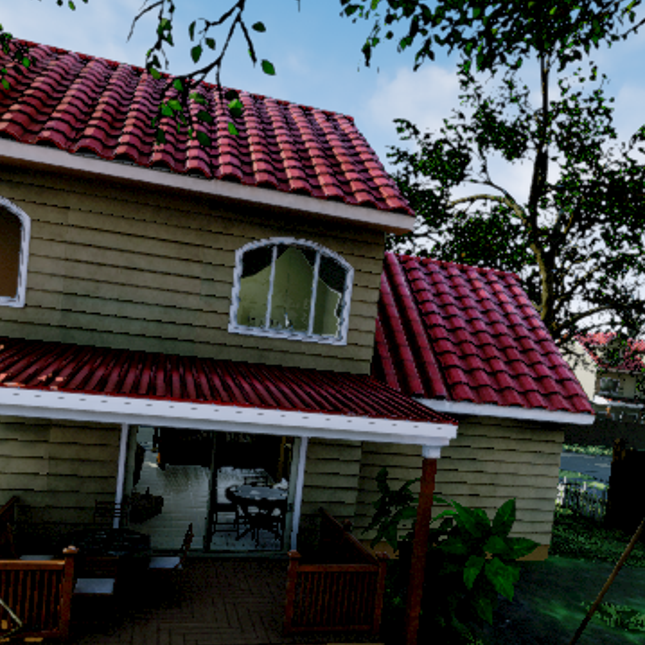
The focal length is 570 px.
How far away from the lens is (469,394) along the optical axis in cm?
1115

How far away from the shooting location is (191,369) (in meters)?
8.07

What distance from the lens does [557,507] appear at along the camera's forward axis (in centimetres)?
1670

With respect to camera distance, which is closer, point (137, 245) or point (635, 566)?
point (137, 245)

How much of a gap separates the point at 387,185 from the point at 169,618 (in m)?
7.66

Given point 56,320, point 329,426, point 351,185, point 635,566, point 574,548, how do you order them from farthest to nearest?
point 574,548 → point 635,566 → point 351,185 → point 56,320 → point 329,426

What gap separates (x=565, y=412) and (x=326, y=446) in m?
5.35

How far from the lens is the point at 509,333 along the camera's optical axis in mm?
13174

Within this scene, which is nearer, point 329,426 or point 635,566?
point 329,426

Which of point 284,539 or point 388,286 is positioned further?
point 388,286

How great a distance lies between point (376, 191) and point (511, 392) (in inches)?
190

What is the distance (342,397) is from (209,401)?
6.73ft

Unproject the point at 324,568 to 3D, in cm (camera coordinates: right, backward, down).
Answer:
(2, -667, 301)

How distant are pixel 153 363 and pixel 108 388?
1.94 m

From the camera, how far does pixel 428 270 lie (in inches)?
571

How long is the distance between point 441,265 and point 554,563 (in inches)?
294

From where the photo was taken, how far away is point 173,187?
8.85 metres

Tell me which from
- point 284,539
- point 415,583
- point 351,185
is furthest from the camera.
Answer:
point 351,185

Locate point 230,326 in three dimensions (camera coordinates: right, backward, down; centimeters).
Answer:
(-149, -935, 10)

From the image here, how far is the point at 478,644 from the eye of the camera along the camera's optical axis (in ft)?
25.0

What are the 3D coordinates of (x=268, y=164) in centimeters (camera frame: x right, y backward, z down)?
(-88, -979, -251)

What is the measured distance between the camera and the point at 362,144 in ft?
39.8

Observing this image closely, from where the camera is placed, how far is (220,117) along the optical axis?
11228mm
